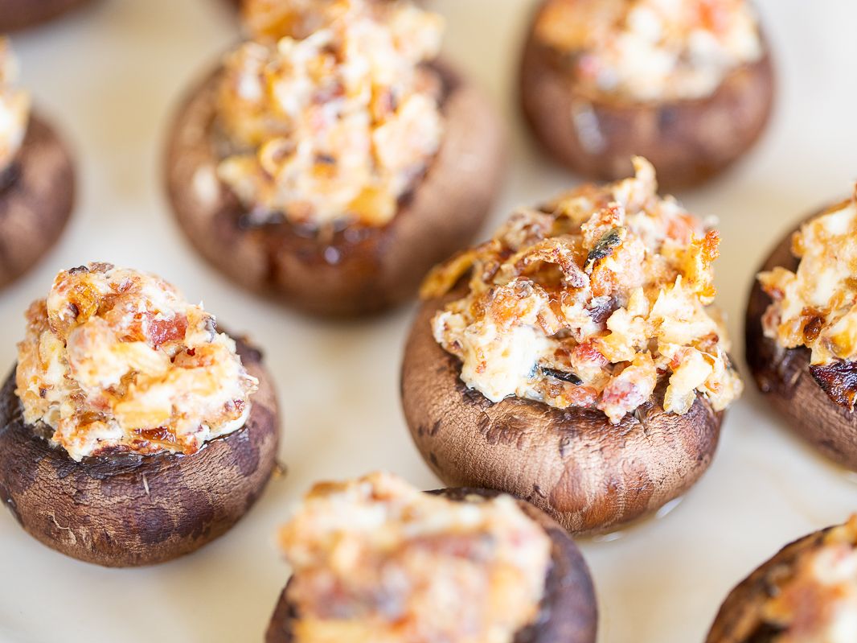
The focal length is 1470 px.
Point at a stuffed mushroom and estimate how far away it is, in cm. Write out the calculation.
Location: (576, 356)
Edge pixels: (477, 487), (683, 208)
Apparent size = sqrt((683 - 477)**2 + (487 - 208)**2) = 347 px
Physical size ~ 4.5 cm
Depth = focal length * physical size / apparent size = 1470 * 4.5 / 347 = 19.1 cm
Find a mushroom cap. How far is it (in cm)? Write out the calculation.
Location: (351, 248)
Edge pixels: (183, 228), (493, 196)
Apparent size = sqrt((493 - 183)**2 + (228 - 196)**2) = 312 px
Physical size ~ 4.8 cm
Depth = focal length * physical size / apparent size = 1470 * 4.8 / 312 = 22.6 cm
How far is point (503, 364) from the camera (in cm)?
19.2
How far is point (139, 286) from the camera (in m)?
0.192
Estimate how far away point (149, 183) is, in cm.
25.1
